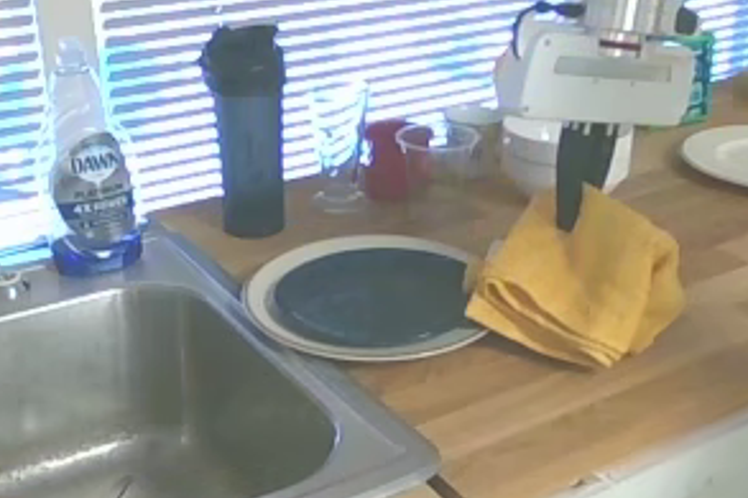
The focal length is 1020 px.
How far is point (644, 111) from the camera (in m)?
0.907
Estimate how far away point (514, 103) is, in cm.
84.5
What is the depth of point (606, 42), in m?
0.868
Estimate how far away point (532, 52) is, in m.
0.832
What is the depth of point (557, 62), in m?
0.849
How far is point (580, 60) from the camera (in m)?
0.860
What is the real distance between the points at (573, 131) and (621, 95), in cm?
5.3
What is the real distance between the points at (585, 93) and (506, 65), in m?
0.075
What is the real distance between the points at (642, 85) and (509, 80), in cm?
13.6
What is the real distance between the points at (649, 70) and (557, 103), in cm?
10.8
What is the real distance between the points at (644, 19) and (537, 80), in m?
0.103
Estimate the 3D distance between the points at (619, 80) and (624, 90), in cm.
1.2
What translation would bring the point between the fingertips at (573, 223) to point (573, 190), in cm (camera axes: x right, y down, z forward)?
-0.6, -2.9, -2.2
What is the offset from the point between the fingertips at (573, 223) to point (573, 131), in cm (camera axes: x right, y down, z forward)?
-1.1, -7.9, -4.0
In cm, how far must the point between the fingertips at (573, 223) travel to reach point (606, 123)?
9.4
